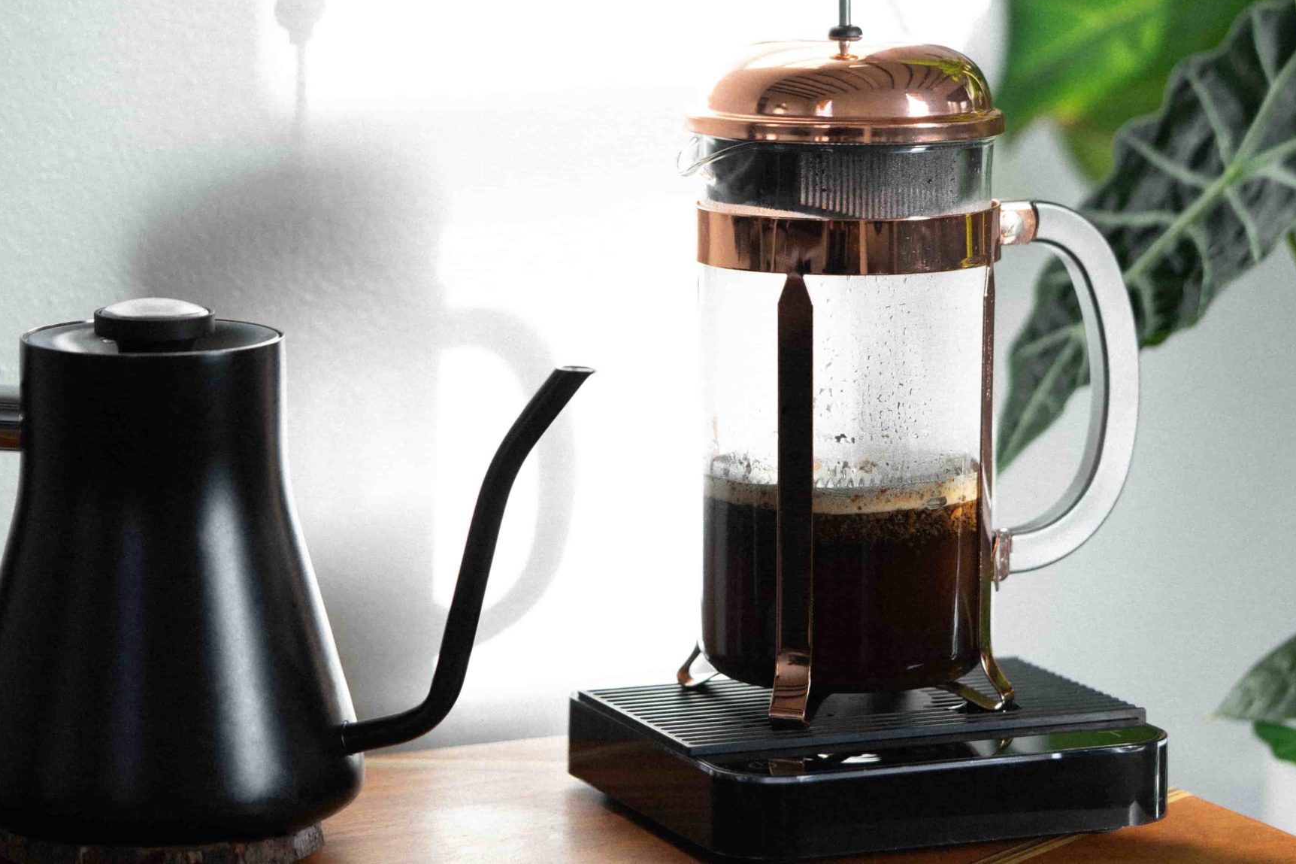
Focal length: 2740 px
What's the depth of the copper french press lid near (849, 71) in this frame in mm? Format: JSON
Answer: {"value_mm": 939}
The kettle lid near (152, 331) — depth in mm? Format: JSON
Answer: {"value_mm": 898}
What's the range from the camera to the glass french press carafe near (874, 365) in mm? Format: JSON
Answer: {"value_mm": 971}
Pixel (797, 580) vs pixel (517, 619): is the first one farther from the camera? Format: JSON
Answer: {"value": false}
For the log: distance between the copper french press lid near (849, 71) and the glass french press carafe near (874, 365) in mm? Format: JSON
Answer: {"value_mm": 108}
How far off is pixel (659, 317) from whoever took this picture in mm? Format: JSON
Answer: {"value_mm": 1110}
